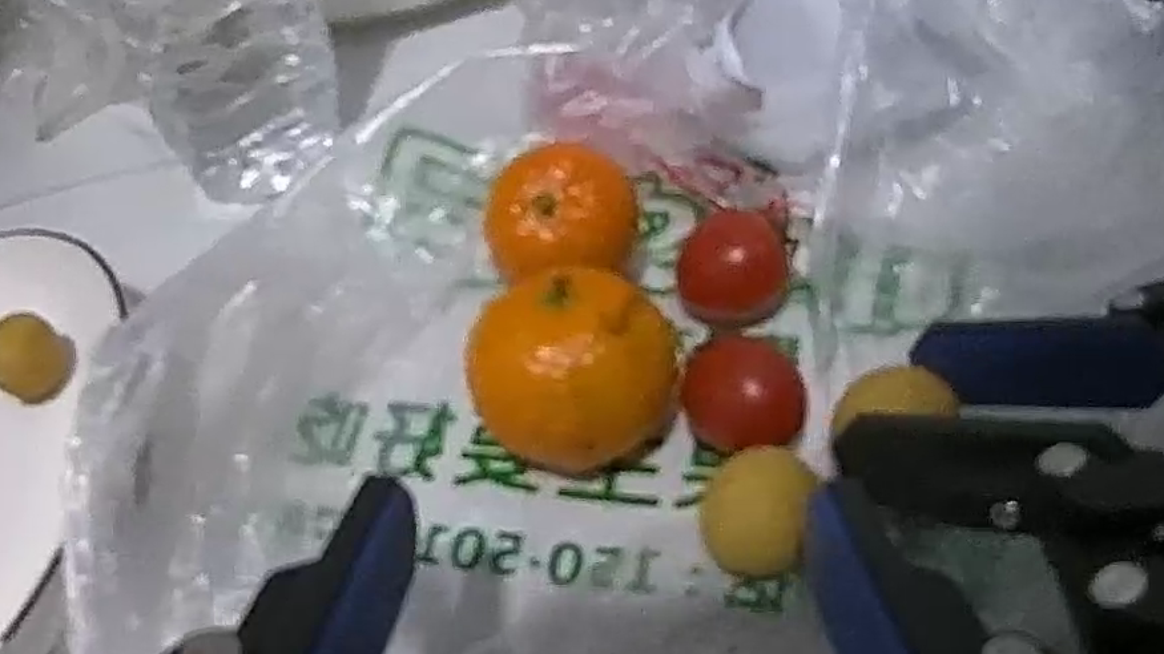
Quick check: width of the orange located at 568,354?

For the orange located at 568,354, the width is 4.3 cm.

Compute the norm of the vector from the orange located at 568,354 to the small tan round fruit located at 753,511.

The actual distance between the orange located at 568,354 and the small tan round fruit located at 753,511 is close to 4.7 cm.

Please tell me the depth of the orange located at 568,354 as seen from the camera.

The estimated depth of the orange located at 568,354 from the camera is 15.9 cm.

